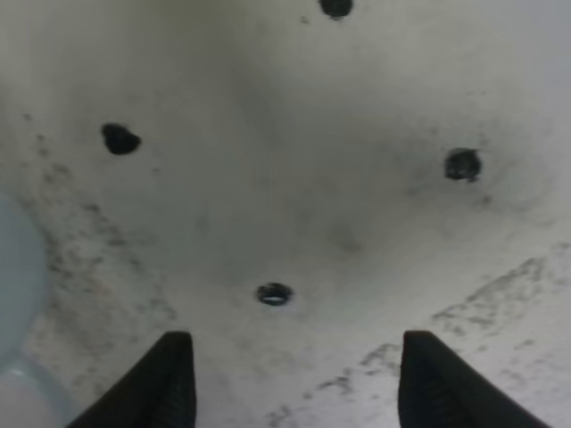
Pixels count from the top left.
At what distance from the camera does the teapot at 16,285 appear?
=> 0.174 metres
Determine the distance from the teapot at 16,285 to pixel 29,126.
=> 0.051 metres
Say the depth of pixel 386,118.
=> 0.161 metres
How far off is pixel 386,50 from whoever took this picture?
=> 0.160 metres
